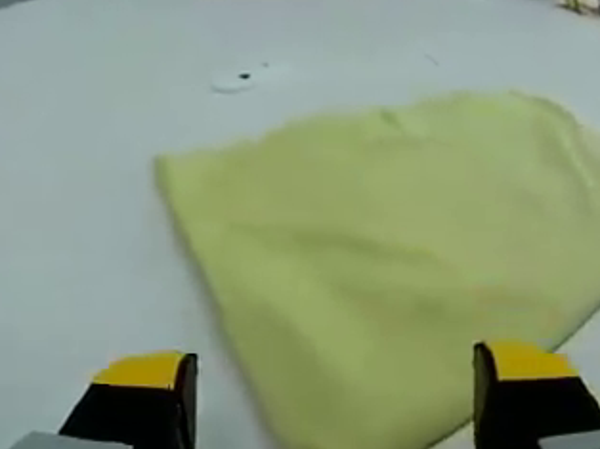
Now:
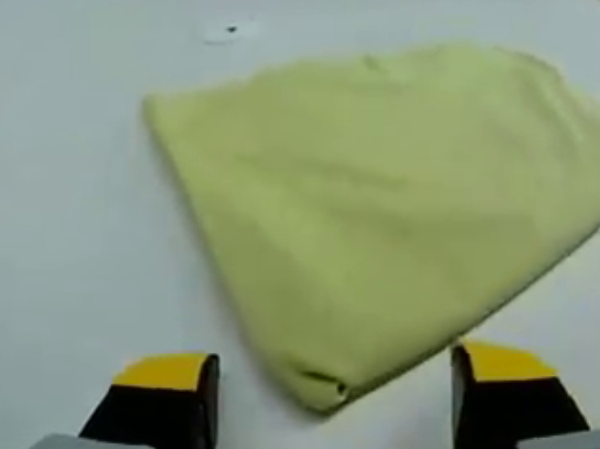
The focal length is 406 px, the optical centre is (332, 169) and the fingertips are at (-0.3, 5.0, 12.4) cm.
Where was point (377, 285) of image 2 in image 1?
[394, 368]
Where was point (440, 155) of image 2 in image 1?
[457, 220]
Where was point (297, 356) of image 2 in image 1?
[318, 448]
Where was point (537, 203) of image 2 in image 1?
[554, 267]
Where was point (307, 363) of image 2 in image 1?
out of view
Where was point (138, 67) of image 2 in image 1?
[148, 115]
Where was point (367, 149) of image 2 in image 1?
[384, 216]
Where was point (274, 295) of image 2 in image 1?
[292, 379]
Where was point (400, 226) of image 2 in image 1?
[416, 299]
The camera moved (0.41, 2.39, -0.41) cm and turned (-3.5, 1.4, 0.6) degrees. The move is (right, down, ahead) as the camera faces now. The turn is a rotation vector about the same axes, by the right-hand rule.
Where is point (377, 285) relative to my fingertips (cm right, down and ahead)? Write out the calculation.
Same point in image 1: (394, 368)
Lens distortion: too large to triangulate
Estimated depth ≈ 16.1 cm
Right of the camera ≈ 1.8 cm
Down from the camera ≈ 4.8 cm
Offset = (right, down, depth) - fingertips = (1.8, 4.8, 16.1) - (-0.3, 5.0, 12.4) = (2.1, -0.2, 3.7) cm
Is that point where the fingertips would close? no
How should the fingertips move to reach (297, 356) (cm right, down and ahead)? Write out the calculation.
Same point in image 1: (318, 448)
Lens distortion: too large to triangulate
Estimated depth ≈ 13.0 cm
Right of the camera ≈ -1.2 cm
Down from the camera ≈ 6.5 cm
Offset = (right, down, depth) - fingertips = (-1.2, 6.5, 13.0) - (-0.3, 5.0, 12.4) = (-0.9, 1.5, 0.6) cm
Is that point where the fingertips would close? maybe
